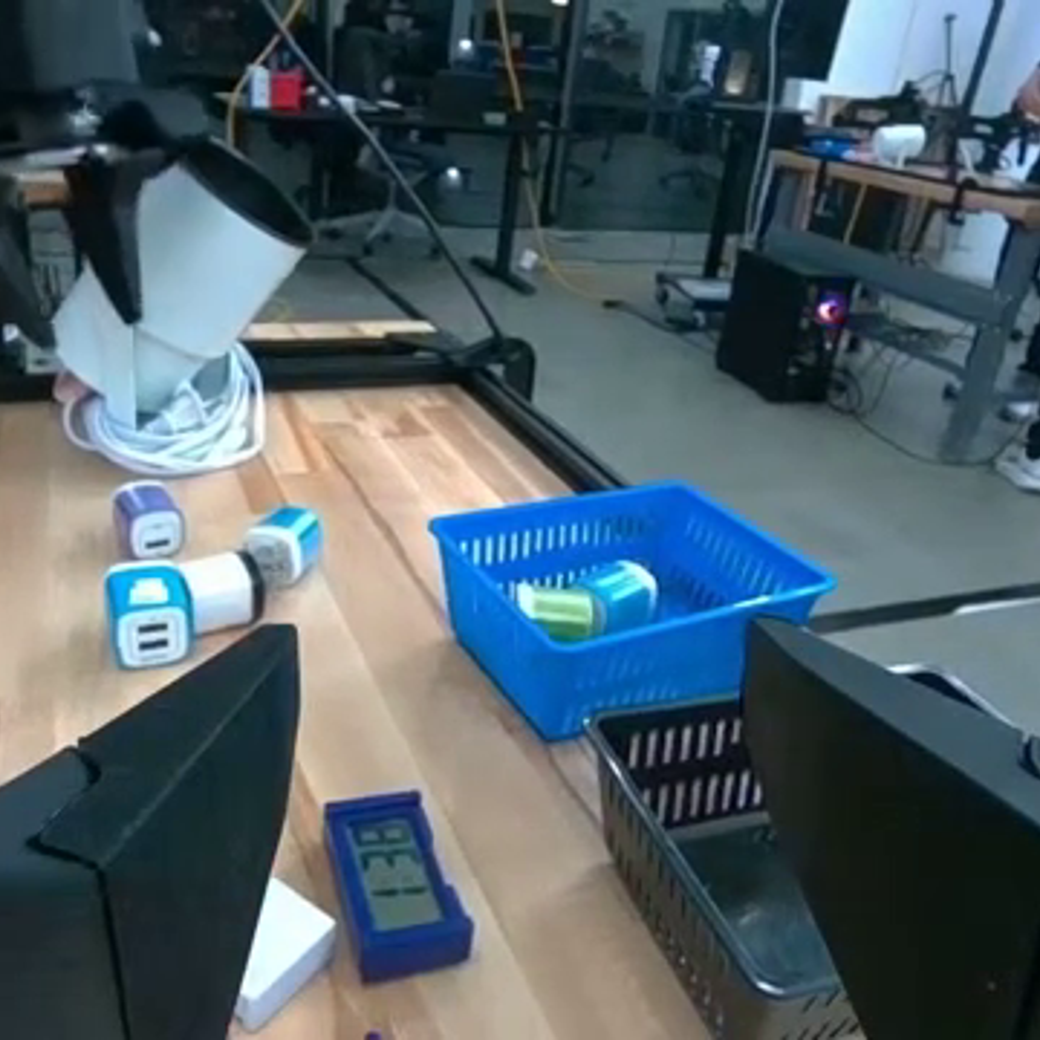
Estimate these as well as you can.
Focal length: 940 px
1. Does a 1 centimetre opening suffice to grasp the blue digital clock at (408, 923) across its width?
No
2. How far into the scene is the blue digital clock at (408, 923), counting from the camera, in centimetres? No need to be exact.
29
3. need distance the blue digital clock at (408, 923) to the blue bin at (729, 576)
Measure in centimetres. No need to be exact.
25
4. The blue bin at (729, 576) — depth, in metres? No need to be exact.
0.46
